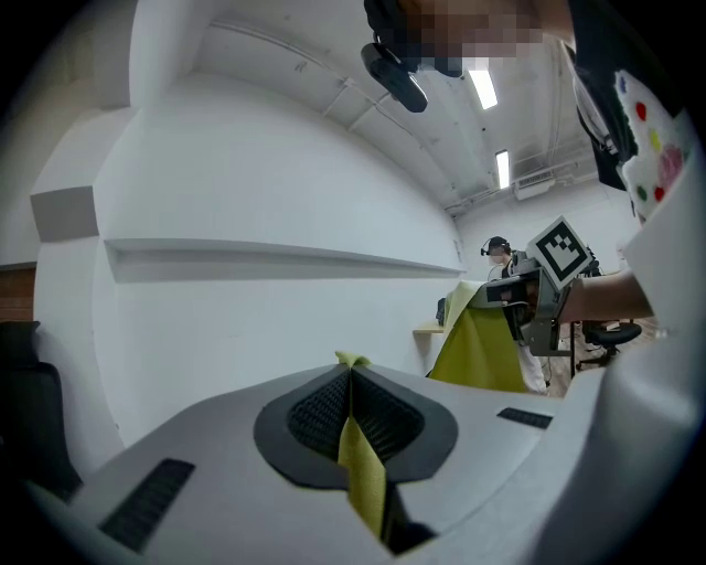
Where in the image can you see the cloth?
(359, 465)

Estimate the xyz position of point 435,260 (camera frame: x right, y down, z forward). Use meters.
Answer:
(1.163, -0.318, 2.179)

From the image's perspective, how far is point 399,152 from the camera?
1963mm

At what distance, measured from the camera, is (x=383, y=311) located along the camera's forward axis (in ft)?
4.747

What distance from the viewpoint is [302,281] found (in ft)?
3.310

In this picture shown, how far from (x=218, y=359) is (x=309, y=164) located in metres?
1.311

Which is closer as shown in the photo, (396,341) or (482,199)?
(396,341)

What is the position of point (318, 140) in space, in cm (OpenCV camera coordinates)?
(-28.0, -118.7, 111.7)

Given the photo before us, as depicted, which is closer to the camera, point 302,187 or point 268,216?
point 268,216

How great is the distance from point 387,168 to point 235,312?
86.58 inches

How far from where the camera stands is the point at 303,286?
1010 mm

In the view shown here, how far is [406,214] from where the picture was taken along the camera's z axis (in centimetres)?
185.3

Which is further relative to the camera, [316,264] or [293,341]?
[316,264]

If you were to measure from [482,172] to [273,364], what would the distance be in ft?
13.944

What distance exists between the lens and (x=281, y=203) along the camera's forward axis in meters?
0.836

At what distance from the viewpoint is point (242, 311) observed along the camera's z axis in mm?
759

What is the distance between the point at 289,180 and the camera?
0.891 m

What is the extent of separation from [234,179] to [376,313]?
4.418 feet
